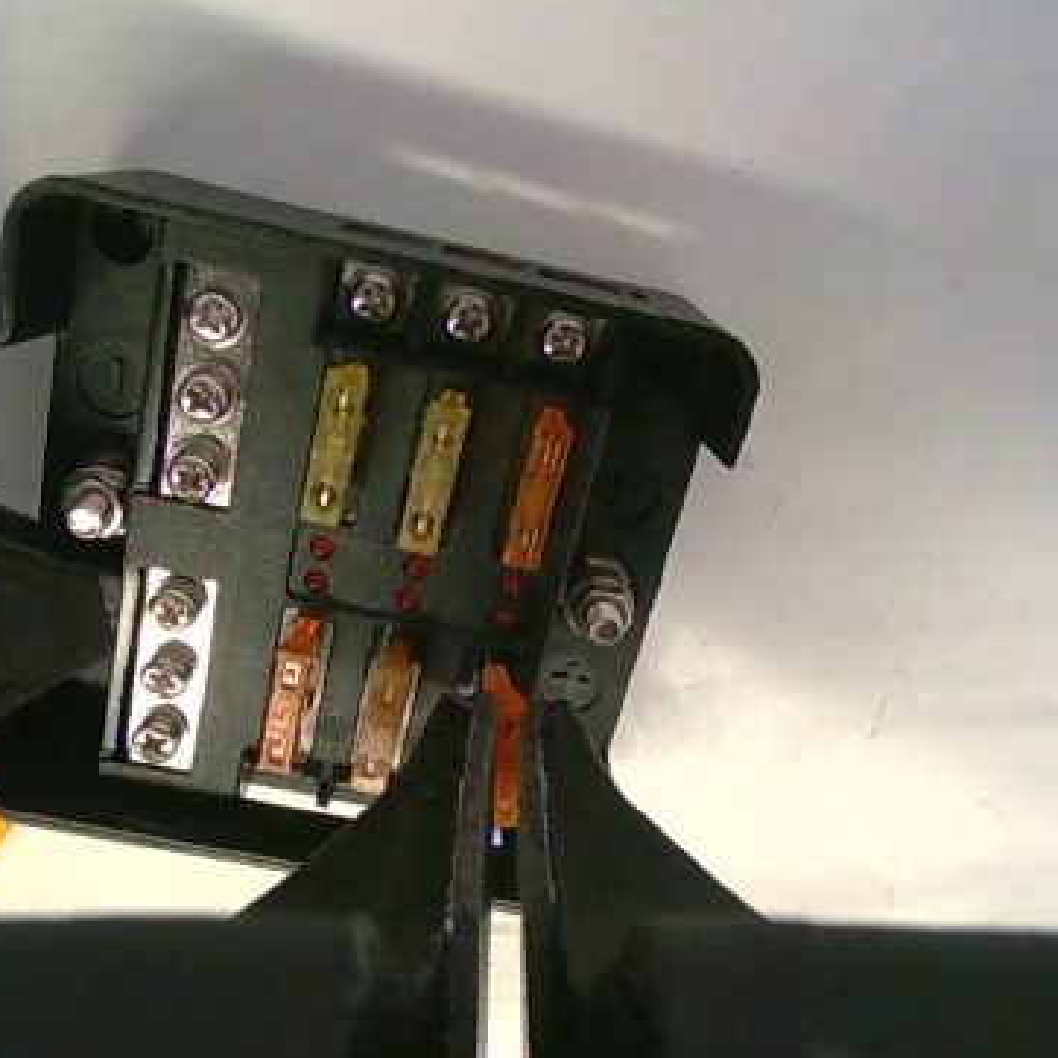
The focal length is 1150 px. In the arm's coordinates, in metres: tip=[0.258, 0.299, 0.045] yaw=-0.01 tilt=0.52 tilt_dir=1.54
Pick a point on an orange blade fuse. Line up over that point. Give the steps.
Orange blade fuse: pixel (510, 705)
Spot straight below the gripper: (487, 689)
Gap right in the image: about 0.004 m
Gap up in the image: about 0.005 m
Image right, in the arm's axes = (cos(yaw), sin(yaw)) = (cos(-0.01), sin(-0.01)) = (1.000, -0.010)
Image up, in the arm's axes = (-sin(yaw), cos(yaw)) = (0.010, 1.000)
Move = gap right * image right + gap up * image up = 0.004 * (1.000, -0.010) + 0.005 * (0.010, 1.000) = (0.004, 0.005) m
Target = tip + move = (0.258, 0.299) + (0.004, 0.005) = (0.262, 0.304) m
Length of the move = sqrt(0.004^2 + 0.005^2) = 0.006 m
Lined up already (within 0.02 m)? 0.006 < 0.02, so yes
